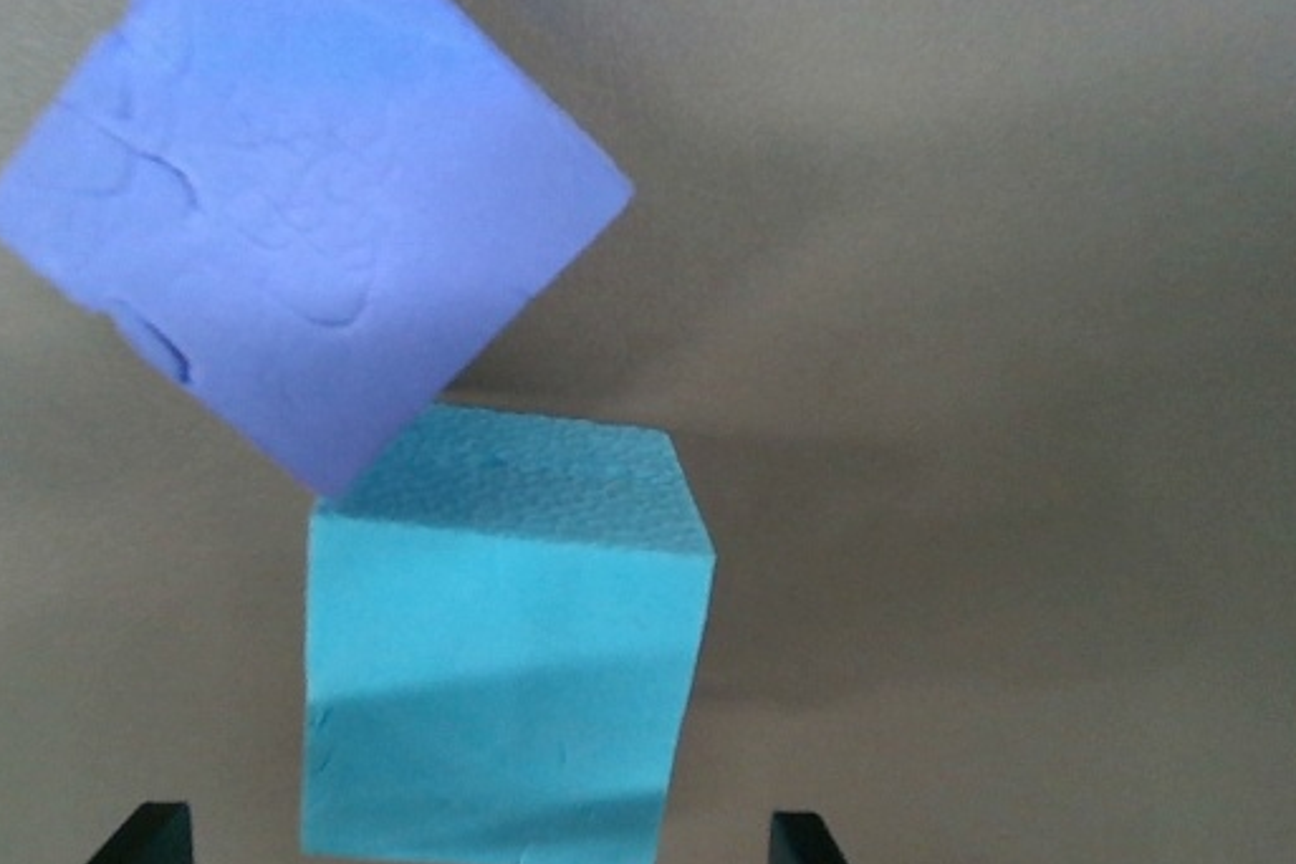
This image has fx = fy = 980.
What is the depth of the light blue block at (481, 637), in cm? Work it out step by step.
Real size ≈ 5.6 cm
Edge pixels: (306, 624), (697, 655)
Apparent size = √((697 − 306)² + (655 − 624)²) = 392 px
Distance = focal length × real size / apparent size = 980 × 5.6 / 392 = 14.0 cm
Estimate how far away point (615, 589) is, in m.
0.139
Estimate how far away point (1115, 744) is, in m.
0.224
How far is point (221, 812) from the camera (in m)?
0.227
